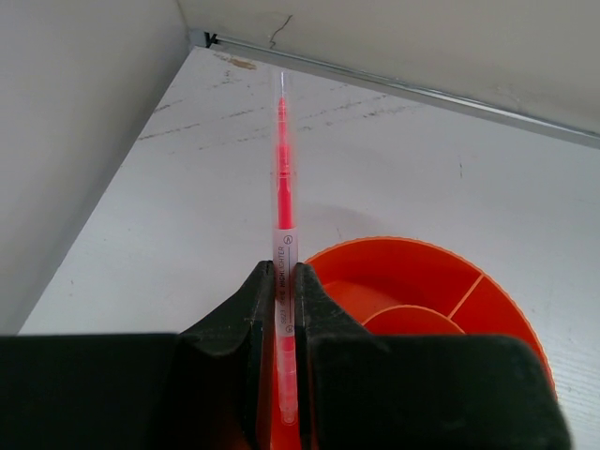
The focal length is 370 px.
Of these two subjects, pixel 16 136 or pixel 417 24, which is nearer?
pixel 16 136

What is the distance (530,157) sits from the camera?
0.34 m

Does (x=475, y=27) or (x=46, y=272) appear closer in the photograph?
(x=46, y=272)

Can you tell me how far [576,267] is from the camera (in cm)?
29.6

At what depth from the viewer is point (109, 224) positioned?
0.30 meters

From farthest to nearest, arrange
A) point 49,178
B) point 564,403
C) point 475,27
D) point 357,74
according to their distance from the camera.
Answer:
point 357,74
point 475,27
point 49,178
point 564,403

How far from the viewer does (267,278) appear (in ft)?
0.40

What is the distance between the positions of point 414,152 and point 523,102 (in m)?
0.13

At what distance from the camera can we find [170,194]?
12.29 inches

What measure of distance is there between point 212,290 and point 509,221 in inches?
9.96

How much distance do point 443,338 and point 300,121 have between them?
0.33 m

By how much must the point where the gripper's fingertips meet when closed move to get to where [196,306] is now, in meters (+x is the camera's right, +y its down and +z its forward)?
(-0.074, 0.041, 0.126)

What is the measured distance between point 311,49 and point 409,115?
5.07 inches

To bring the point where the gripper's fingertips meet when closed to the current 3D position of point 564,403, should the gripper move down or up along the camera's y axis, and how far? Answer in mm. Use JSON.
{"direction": "down", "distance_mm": 105}

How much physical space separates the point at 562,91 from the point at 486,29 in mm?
102

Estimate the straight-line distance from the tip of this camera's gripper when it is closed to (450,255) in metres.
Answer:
0.09

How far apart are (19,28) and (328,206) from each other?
249 mm

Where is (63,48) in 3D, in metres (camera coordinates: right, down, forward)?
(-0.181, -0.138, 0.275)

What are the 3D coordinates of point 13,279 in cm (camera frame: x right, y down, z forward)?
(-22.4, 3.8, 28.1)

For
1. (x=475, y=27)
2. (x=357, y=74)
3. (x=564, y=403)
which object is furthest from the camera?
(x=357, y=74)

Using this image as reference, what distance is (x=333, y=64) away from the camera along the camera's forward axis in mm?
391

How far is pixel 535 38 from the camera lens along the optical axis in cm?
30.8

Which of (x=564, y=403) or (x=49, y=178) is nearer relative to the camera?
(x=564, y=403)

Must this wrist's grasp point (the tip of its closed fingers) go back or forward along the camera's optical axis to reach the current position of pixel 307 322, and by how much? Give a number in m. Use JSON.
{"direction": "back", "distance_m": 0.064}

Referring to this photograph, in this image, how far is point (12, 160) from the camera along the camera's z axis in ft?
0.85

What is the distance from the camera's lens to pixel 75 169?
1.032ft

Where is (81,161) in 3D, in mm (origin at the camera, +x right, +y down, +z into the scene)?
(-194, -60, 319)
